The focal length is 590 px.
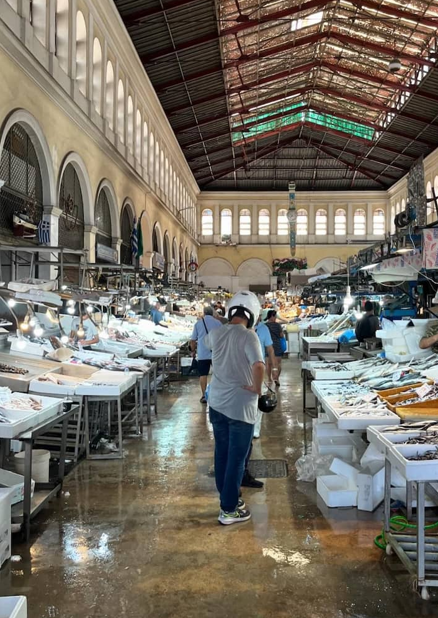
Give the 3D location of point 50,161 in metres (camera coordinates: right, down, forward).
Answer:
(-3.28, -2.87, 11.40)

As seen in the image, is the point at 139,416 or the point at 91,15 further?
the point at 91,15

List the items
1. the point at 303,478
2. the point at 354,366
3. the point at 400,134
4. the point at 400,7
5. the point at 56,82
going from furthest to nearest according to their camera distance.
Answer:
the point at 400,134
the point at 400,7
the point at 56,82
the point at 354,366
the point at 303,478

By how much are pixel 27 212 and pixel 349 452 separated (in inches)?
299

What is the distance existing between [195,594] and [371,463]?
2.21 metres

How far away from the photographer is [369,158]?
120 feet

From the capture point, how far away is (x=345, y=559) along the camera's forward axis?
4219 millimetres

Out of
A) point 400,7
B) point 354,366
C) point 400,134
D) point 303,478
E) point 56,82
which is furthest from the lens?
point 400,134

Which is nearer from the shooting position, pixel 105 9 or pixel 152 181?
pixel 105 9

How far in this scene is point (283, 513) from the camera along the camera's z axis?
517 cm

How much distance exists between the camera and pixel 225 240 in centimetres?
4236

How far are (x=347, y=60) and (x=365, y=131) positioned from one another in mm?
8747

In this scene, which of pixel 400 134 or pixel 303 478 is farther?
pixel 400 134

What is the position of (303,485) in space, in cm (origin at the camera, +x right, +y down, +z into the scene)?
(84, 177, 596)

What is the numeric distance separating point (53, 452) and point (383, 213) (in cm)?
3915

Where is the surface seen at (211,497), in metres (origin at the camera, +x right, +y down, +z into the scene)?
(-0.07, 1.78, 5.61)

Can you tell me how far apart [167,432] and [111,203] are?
983 cm

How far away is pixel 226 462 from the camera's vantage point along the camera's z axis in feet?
16.6

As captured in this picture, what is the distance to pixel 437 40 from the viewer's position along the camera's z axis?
20.9 metres

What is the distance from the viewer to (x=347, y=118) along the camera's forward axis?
105 feet

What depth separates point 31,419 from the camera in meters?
4.85

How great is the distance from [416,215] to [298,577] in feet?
24.3

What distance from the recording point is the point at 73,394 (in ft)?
21.3
